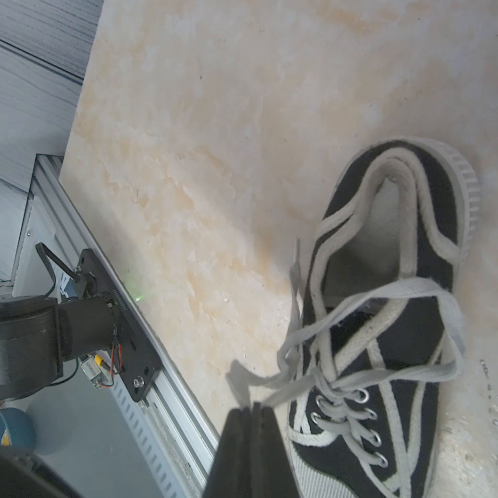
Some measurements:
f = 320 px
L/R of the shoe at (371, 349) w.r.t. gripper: right
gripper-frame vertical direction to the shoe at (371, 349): down
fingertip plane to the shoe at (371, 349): 5.0 cm
